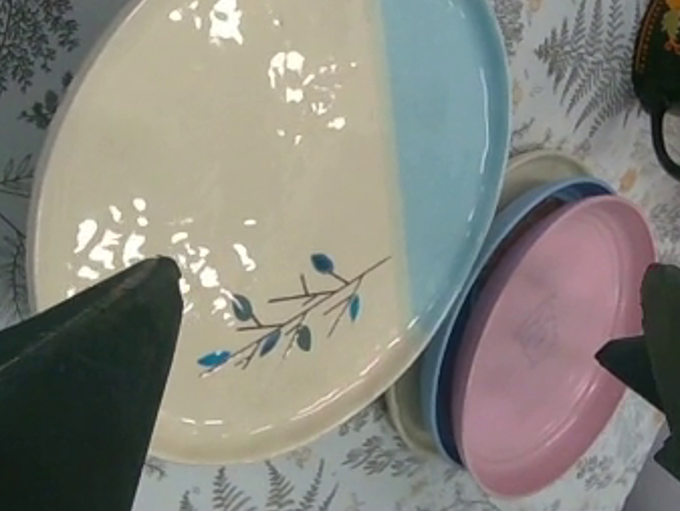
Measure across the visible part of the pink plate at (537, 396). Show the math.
Physical size ≈ 19.1 cm
Edge pixels: (504, 495), (592, 199)
Size in the image = √((592 − 504)² + (495 − 199)²) = 309 px
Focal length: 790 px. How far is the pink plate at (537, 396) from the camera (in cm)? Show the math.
Depth = focal length × physical size ÷ size in the image = 790 × 19.1 ÷ 309 = 48.8 cm
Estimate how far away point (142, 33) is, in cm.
21.6
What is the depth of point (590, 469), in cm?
74.4
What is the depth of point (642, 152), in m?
0.603
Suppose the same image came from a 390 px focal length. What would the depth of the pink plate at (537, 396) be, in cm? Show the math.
Depth = focal length × physical size ÷ size in the image = 390 × 19.1 ÷ 309 = 24.1 cm
